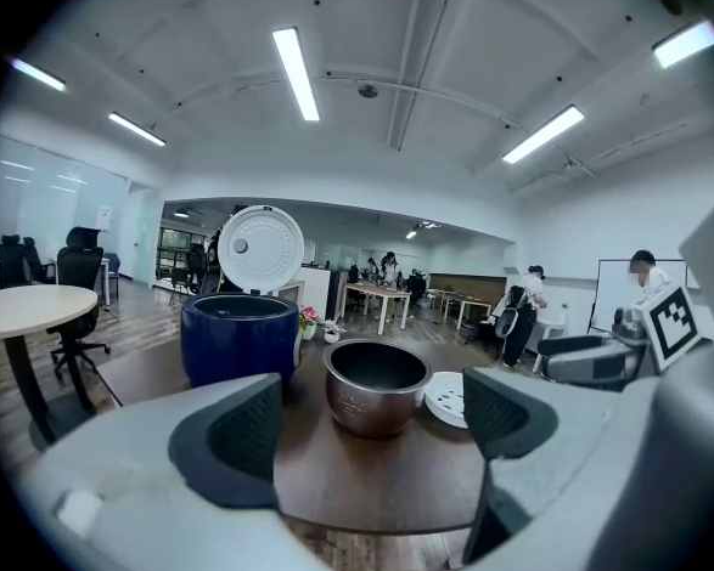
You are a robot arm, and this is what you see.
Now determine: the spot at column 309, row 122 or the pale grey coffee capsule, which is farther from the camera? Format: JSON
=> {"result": null}
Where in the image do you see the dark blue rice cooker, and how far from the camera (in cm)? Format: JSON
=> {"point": [240, 335], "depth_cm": 31}
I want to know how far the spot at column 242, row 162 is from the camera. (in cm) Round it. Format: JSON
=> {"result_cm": 296}
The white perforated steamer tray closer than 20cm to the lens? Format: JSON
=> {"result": false}
